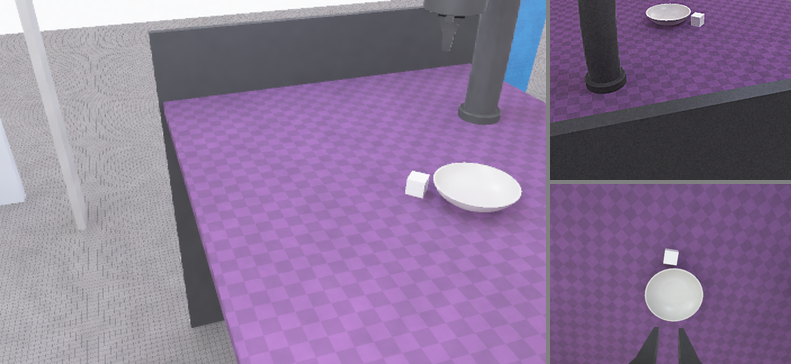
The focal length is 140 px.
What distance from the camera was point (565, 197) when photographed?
299mm

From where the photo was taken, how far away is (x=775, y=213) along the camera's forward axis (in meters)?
0.311

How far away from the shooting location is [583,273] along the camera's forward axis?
1.158ft

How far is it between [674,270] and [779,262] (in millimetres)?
261

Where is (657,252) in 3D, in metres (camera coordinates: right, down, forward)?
(-0.032, -0.053, 0.337)

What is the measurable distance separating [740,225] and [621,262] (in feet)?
0.970

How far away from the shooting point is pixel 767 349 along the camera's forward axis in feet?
1.403

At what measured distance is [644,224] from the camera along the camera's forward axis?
317mm

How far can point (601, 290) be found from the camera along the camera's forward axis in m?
0.368

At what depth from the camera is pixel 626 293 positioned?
0.371m

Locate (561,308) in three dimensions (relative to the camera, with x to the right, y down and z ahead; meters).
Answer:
(-0.298, 0.093, 0.384)

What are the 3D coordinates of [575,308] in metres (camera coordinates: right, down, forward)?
(-0.258, 0.092, 0.384)

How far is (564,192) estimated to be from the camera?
296mm

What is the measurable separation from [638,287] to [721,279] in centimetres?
21.2

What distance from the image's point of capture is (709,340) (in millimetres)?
417

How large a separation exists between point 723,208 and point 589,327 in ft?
1.535
